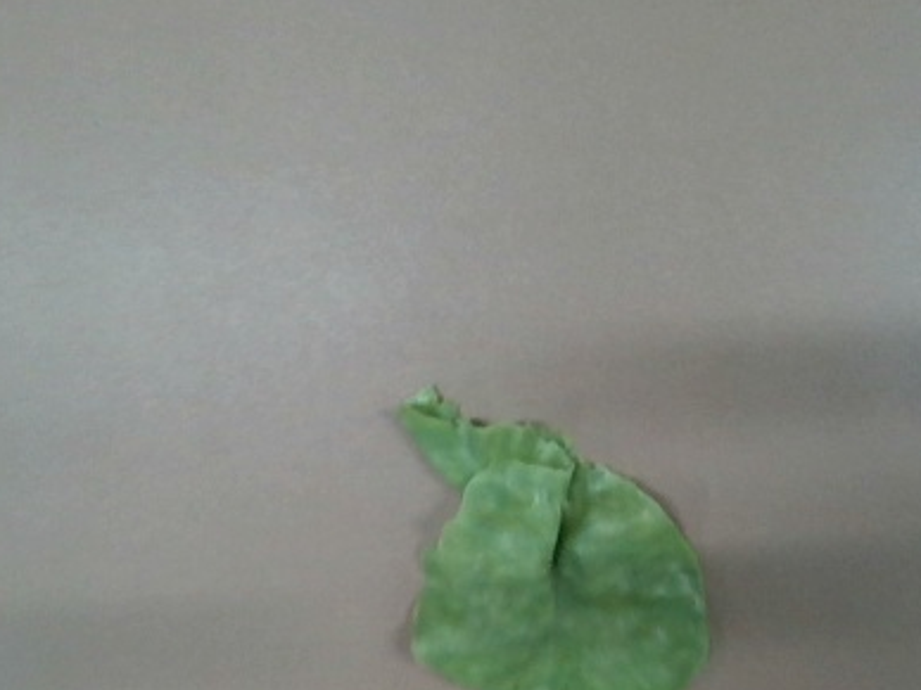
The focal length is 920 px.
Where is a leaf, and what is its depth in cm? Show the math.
Location: (563, 582)
Endpoints: (426, 566), (694, 552)
Size in pixels = √((694 − 426)² + (566 − 552)²) = 268 px
Real size ≈ 9.9 cm
Depth = focal length × real size ÷ size in pixels = 920 × 9.9 ÷ 268 = 34.0 cm
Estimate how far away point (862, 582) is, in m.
0.345
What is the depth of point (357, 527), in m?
0.348
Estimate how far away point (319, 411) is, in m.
0.341
